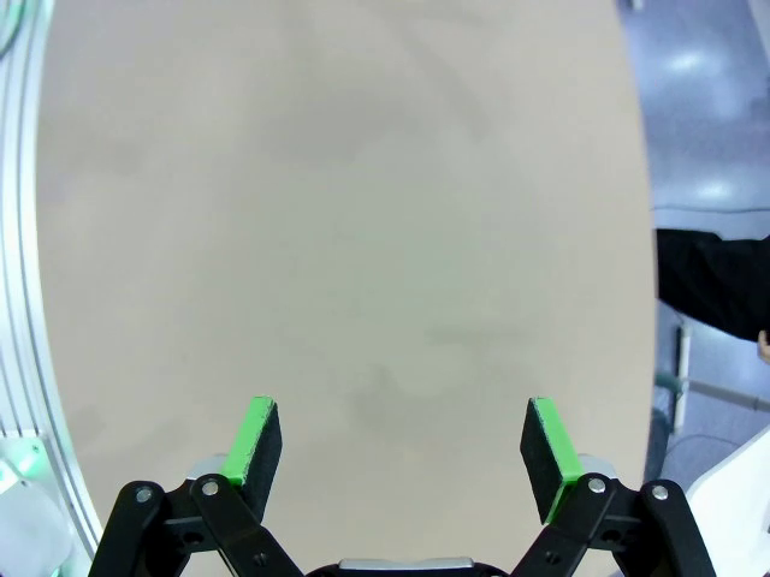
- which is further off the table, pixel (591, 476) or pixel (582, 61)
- Pixel (591, 476).
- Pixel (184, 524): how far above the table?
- ~24.2 cm.
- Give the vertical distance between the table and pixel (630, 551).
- ~27.2 cm.
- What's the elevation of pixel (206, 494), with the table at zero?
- ~24.1 cm.
